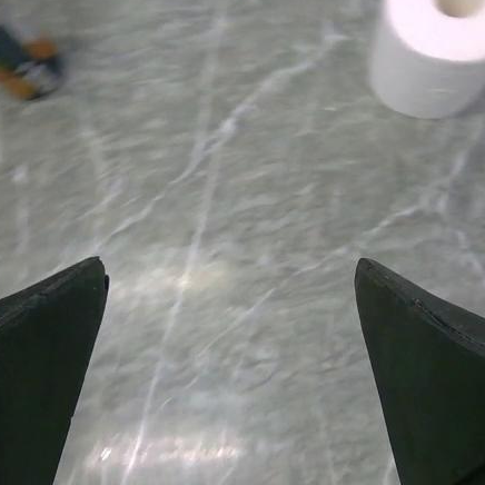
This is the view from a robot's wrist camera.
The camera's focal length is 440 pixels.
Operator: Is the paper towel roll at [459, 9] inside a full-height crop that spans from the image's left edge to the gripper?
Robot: no
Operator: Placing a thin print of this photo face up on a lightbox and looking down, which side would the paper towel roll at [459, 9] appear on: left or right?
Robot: right
